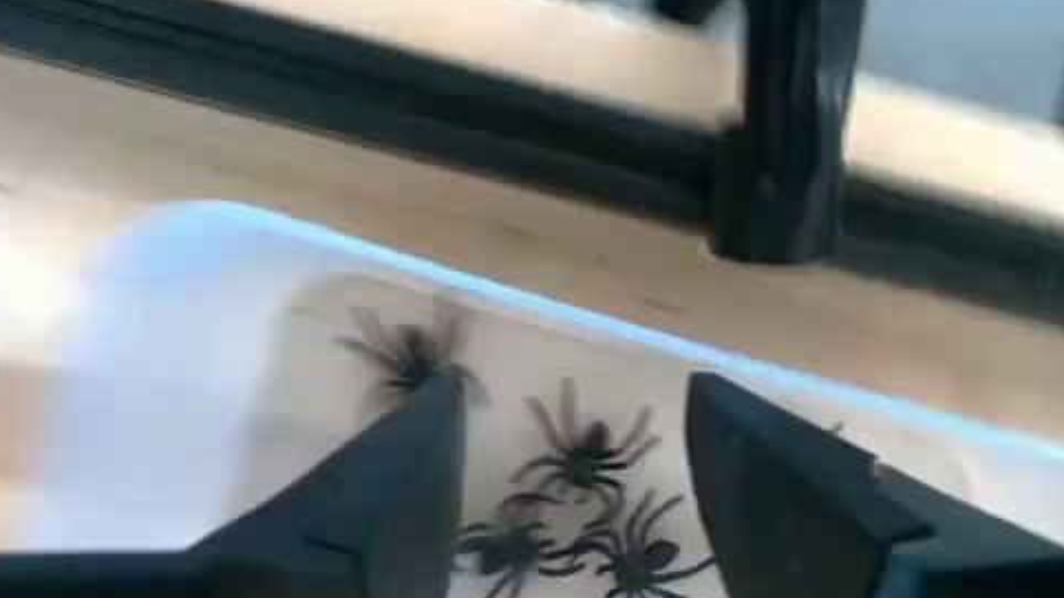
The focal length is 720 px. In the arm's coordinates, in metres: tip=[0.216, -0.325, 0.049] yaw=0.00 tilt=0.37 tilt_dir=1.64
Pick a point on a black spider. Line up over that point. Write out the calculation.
Black spider: at (583, 460)
Going straight down, the gripper lands at: (569, 362)
Error right in the image ~ 0.003 m
Error up in the image ~ -0.023 m
Image right, in the arm's axes = (cos(yaw), sin(yaw)) = (cos(0.00), sin(0.00)) = (1.000, 0.000)
Image up, in the arm's axes = (-sin(yaw), cos(yaw)) = (0.000, 1.000)
Move = error right * image right + error up * image up = 0.003 * (1.000, 0.000) + (-0.023) * (0.000, 1.000) = (0.003, -0.023) m
Target = tip + move = (0.216, -0.325) + (0.003, -0.023) = (0.219, -0.348) m
Distance to move = sqrt(0.003**2 + (-0.023)**2) = 0.023 m
Lined up already (within 0.02 m)? 0.023 >= 0.02, so no
